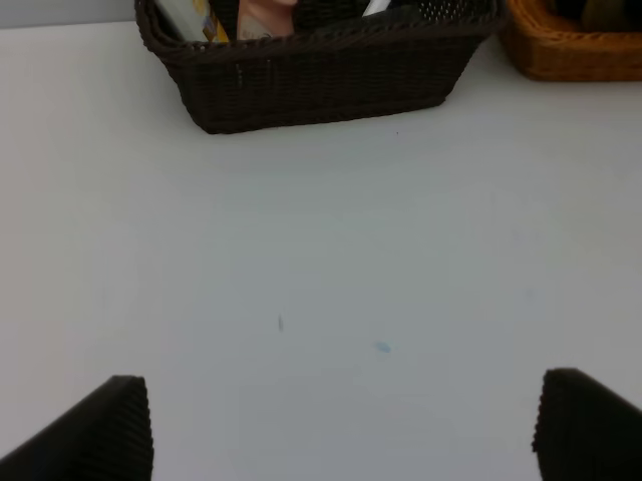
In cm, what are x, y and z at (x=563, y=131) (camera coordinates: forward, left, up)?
(45.8, -18.1, 7.8)

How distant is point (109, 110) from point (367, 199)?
19.9 cm

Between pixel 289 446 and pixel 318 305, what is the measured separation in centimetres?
8.2

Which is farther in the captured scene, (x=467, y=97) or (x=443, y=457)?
(x=467, y=97)

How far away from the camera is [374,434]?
297 mm

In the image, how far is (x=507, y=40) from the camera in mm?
499

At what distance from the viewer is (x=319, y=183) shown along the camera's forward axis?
0.41 meters

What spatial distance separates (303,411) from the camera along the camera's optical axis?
11.91 inches

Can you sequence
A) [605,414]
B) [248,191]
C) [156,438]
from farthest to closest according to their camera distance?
[248,191], [156,438], [605,414]

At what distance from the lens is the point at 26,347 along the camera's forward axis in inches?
12.46

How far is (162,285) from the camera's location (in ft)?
1.14

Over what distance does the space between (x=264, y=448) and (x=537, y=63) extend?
0.34 metres

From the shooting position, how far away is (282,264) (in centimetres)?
36.1

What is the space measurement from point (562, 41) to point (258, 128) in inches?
8.81

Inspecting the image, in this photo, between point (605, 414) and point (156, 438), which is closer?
point (605, 414)

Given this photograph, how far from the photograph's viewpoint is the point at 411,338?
1.095ft

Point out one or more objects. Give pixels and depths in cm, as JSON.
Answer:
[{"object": "orange-tan basket", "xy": [572, 55], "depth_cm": 45.3}, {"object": "dark basket", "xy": [321, 75], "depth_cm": 39.4}]

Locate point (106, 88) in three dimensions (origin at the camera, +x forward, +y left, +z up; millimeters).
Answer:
(458, 158, 110)
